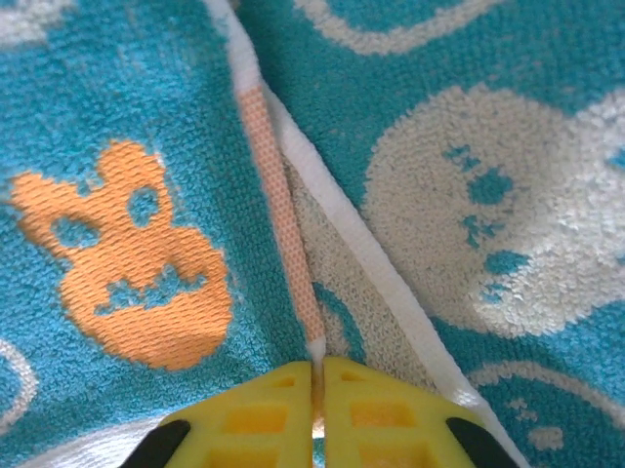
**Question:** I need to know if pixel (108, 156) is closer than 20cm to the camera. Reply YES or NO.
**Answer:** YES

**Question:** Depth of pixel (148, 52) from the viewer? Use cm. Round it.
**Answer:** approx. 7cm

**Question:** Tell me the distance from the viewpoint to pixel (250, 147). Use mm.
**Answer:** approx. 82mm

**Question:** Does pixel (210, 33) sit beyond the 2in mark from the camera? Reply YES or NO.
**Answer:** YES

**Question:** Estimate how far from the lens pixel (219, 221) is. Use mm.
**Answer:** approx. 86mm

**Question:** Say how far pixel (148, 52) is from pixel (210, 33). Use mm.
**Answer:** approx. 13mm

